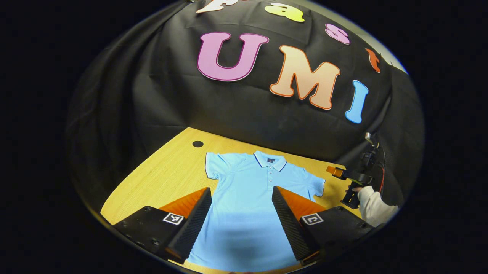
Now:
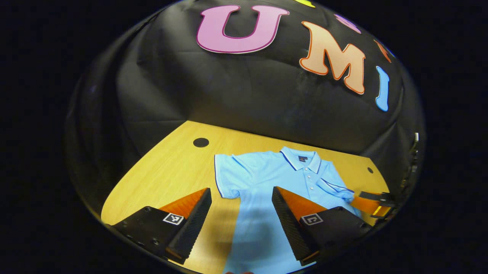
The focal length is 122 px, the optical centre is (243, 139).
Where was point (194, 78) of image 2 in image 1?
[195, 97]
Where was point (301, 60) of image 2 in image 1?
[271, 86]
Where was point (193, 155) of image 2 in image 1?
[191, 152]
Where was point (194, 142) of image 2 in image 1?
[193, 143]
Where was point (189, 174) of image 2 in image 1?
[189, 163]
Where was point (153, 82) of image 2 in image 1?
[164, 96]
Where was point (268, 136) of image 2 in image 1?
[247, 142]
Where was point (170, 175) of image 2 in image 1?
[177, 163]
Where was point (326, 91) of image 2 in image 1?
[293, 109]
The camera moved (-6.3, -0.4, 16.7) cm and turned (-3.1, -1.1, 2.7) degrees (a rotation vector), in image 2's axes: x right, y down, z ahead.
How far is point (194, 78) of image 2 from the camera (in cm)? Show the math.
Same point in image 1: (195, 97)
Lens distortion: too large to triangulate
Estimated depth ≈ 36.2 cm
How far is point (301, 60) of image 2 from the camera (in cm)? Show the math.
Same point in image 1: (271, 86)
Lens distortion: too large to triangulate
Estimated depth ≈ 28.0 cm
